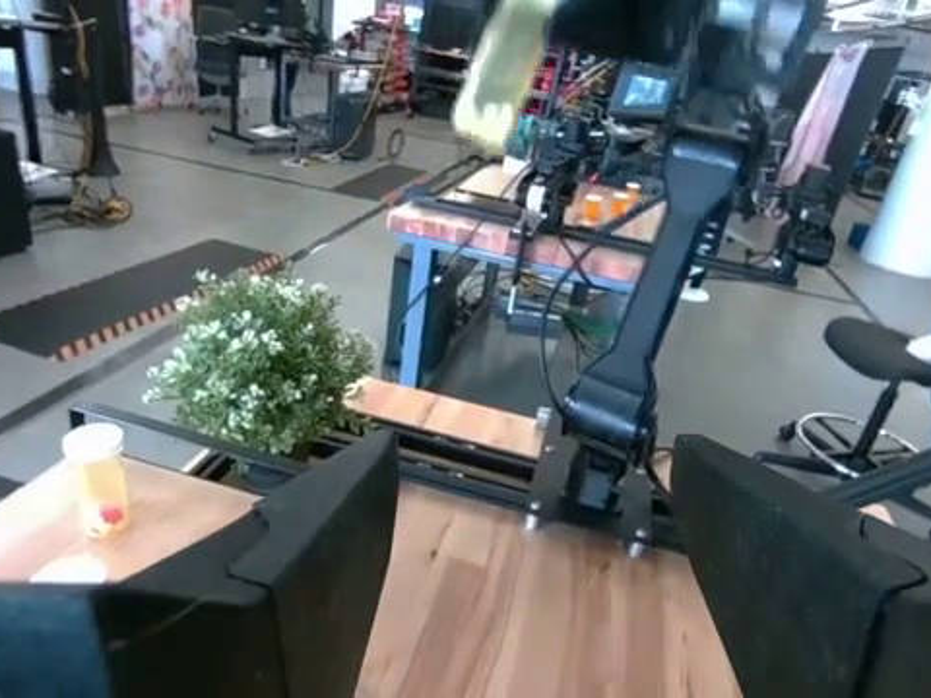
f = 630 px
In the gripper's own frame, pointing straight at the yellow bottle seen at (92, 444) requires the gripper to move down.
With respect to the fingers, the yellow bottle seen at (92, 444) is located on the left.
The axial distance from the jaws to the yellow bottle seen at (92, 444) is 20.0 centimeters.
